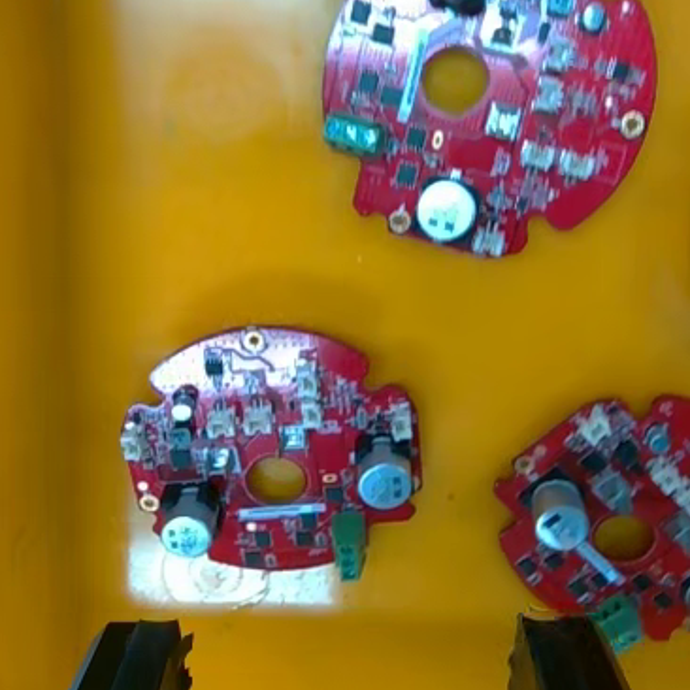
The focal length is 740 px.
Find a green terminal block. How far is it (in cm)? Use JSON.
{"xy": [349, 534], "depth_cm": 23.4}
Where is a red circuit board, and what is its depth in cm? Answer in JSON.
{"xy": [557, 115], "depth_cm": 20.4}
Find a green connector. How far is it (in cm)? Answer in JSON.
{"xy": [359, 136], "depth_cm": 20.1}
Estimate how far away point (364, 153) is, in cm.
20.5
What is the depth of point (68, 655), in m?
0.251
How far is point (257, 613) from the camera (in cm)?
25.7
